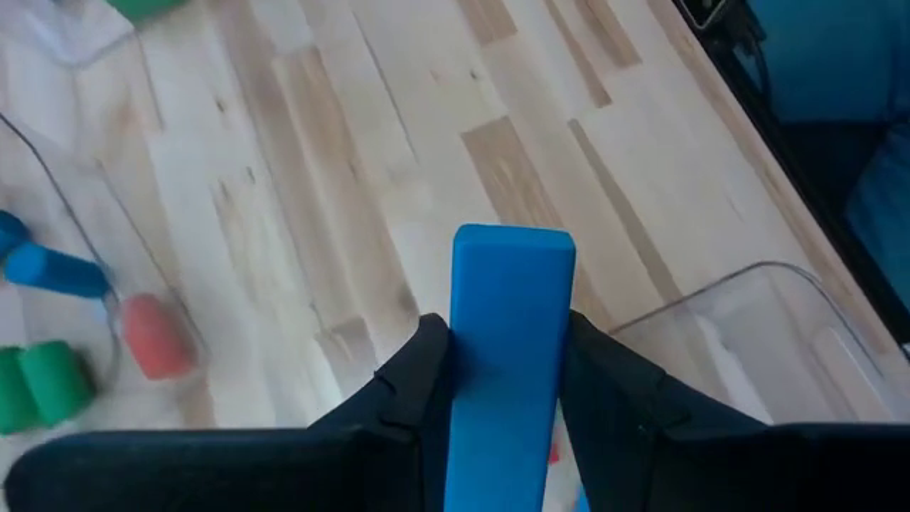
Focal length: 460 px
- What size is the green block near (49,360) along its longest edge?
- 5.9 cm
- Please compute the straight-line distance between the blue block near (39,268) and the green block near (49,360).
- 7.1 cm
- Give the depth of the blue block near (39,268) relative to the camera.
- 32.2 cm
